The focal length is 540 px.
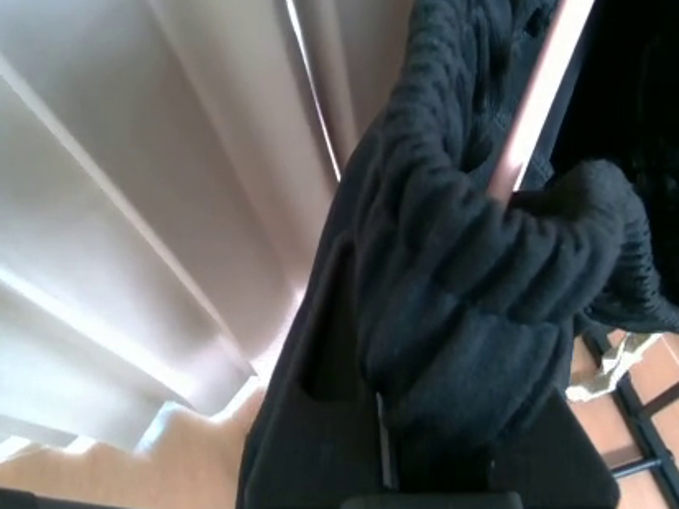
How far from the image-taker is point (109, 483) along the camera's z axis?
119.7cm

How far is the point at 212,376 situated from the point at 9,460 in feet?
1.957

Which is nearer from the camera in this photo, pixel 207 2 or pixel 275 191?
pixel 207 2

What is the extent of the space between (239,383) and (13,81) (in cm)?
81.6

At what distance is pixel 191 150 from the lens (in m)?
0.588

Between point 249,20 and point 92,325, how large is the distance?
0.531 meters

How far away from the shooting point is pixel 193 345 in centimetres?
96.0

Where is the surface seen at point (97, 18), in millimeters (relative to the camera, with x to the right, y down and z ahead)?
(-200, -196, 452)

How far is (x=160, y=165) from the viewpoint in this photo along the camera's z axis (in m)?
0.599

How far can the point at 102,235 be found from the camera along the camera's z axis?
26.25 inches

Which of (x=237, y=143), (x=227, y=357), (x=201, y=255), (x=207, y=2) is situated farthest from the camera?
(x=227, y=357)

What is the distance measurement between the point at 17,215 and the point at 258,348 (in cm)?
51.5

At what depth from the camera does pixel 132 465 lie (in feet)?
3.970

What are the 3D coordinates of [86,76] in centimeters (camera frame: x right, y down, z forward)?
(-23.0, -16.3, 49.6)

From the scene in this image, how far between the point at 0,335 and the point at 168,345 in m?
0.245

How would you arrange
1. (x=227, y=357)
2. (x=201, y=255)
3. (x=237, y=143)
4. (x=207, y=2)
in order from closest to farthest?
(x=207, y=2), (x=237, y=143), (x=201, y=255), (x=227, y=357)

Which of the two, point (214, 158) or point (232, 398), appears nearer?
point (214, 158)

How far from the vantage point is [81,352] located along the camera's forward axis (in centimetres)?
92.3

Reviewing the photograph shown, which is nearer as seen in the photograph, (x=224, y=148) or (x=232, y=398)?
(x=224, y=148)

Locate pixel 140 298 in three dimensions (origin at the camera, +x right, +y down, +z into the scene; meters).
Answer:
(-0.290, 0.064, 0.792)

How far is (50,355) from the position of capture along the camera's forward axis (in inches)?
34.39

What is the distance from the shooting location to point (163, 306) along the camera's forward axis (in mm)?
833

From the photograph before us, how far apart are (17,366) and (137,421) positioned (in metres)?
0.401
